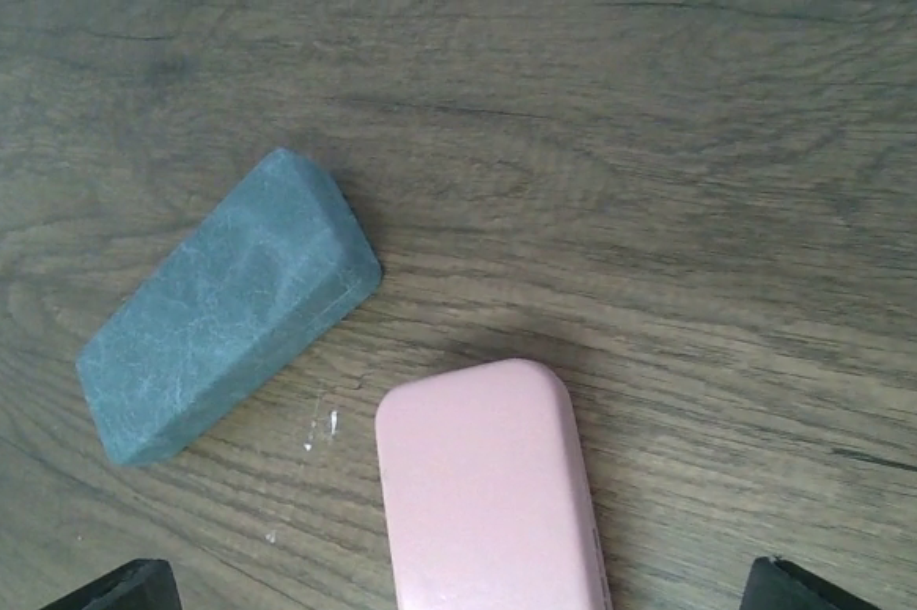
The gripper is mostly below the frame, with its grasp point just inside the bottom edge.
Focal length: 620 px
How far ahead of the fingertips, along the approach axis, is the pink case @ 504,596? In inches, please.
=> ~3.0 in
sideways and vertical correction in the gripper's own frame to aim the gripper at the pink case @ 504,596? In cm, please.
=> 1.5 cm right and 7.6 cm down
